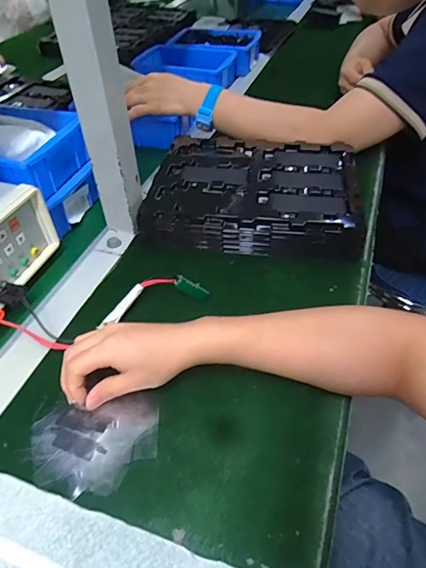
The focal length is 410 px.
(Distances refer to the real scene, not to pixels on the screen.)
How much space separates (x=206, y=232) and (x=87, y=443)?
0.878 ft

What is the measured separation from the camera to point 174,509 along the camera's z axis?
32.1 cm

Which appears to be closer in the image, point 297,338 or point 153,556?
point 153,556

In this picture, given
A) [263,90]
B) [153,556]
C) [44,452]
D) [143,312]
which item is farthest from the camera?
[263,90]

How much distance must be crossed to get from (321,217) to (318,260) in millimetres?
53

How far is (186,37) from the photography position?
0.949 metres

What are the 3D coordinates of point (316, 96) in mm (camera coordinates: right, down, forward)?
(307, -556, 1230)

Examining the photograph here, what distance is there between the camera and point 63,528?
315mm

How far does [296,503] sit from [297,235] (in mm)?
287

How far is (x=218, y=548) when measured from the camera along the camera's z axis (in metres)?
0.302

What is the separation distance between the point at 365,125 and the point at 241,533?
1.897 ft

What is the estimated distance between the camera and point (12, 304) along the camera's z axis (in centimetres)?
43.9

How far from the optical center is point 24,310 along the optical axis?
0.442 m

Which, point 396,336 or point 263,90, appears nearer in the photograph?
point 396,336

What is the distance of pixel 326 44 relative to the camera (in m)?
1.157

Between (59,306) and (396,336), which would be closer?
(396,336)

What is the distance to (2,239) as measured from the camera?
0.444 meters

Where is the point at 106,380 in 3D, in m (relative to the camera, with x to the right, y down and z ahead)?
(-0.095, 0.086, 0.370)

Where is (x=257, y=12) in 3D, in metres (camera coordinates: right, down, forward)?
(0.148, -0.907, 1.387)

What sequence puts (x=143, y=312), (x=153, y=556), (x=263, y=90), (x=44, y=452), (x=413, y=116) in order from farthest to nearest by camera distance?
(x=263, y=90) > (x=413, y=116) > (x=143, y=312) > (x=44, y=452) > (x=153, y=556)

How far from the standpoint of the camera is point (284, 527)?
1.016 feet

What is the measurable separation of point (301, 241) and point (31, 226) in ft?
1.040

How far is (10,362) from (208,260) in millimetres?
242
